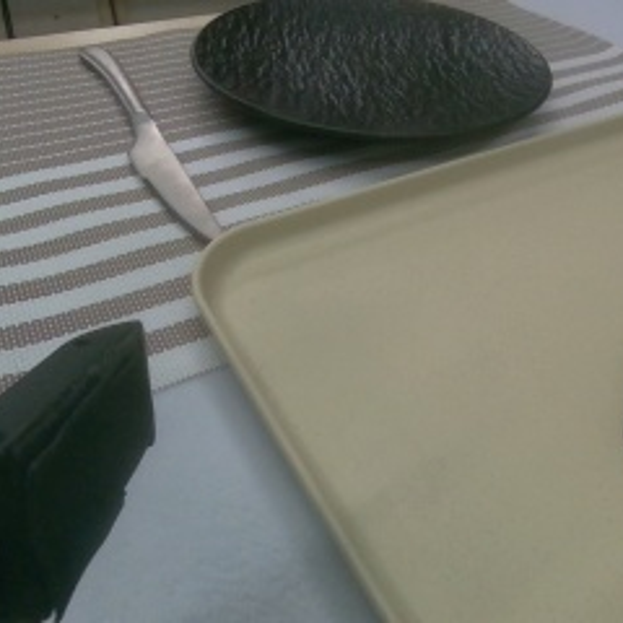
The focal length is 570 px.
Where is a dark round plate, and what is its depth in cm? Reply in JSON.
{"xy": [351, 68], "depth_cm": 34.4}
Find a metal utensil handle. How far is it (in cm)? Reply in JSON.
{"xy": [94, 58], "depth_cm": 35.1}
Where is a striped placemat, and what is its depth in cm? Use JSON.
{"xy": [76, 255], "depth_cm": 22.3}
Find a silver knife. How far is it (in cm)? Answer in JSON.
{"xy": [154, 159], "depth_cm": 27.5}
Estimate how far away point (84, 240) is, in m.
0.230
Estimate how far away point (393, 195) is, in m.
0.249
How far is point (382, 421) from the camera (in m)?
0.179
